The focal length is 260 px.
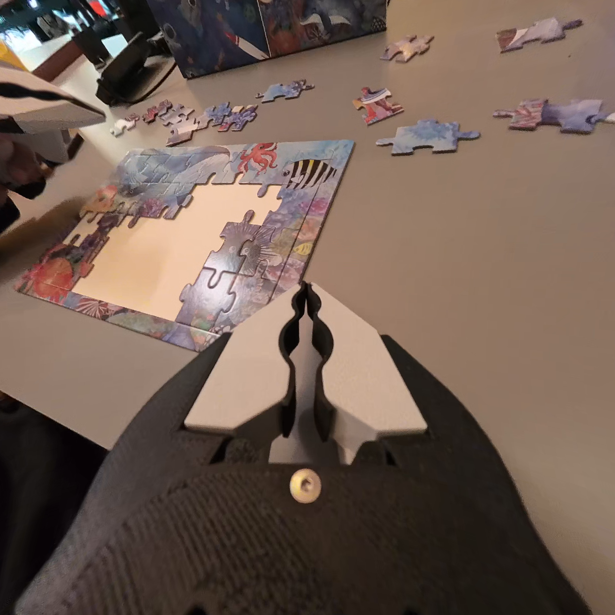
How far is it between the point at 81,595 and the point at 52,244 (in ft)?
1.208

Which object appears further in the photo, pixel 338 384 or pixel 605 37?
pixel 605 37

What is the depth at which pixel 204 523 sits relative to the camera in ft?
0.147

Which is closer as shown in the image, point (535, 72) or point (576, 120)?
point (576, 120)

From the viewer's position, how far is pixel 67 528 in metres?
0.154

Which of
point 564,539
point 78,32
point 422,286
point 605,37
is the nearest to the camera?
point 564,539

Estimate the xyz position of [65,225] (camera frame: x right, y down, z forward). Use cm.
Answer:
(-27.8, -9.4, 29.6)

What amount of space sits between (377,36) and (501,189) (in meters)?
0.281

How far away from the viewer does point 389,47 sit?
284 mm

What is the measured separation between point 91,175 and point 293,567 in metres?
0.463

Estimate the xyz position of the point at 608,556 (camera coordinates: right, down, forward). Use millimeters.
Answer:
(107, 89, 92)

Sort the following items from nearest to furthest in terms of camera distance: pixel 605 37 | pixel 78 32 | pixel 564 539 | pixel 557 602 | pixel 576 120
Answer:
pixel 557 602 < pixel 564 539 < pixel 576 120 < pixel 605 37 < pixel 78 32

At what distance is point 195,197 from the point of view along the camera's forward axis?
10.06 inches

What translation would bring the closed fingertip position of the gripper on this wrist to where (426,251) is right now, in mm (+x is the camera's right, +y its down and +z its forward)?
(75, -21, 11)

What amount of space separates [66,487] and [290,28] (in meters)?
0.509

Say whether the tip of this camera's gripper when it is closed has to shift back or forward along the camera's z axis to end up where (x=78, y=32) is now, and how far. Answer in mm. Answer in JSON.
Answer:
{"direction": "forward", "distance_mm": 390}

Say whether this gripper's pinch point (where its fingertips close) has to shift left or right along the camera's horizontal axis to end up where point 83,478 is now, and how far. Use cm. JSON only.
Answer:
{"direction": "left", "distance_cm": 14.3}

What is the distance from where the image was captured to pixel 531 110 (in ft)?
0.625

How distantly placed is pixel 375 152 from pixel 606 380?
20.7 centimetres

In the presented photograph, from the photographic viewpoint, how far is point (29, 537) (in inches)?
5.83

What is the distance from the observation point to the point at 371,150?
22.0 centimetres

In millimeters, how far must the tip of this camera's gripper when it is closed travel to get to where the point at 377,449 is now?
106

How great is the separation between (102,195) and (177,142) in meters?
0.109

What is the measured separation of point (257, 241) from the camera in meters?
0.205

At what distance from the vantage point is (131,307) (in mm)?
209

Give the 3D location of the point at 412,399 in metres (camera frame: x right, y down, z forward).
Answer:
(0.029, 0.025, 0.071)

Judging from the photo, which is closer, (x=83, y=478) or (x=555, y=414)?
(x=555, y=414)
